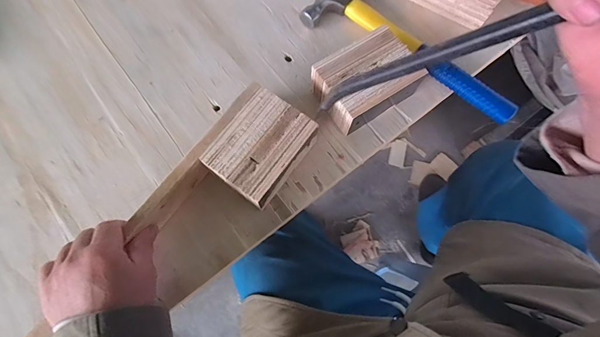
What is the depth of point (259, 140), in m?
0.40
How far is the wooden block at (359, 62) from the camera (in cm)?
46.7
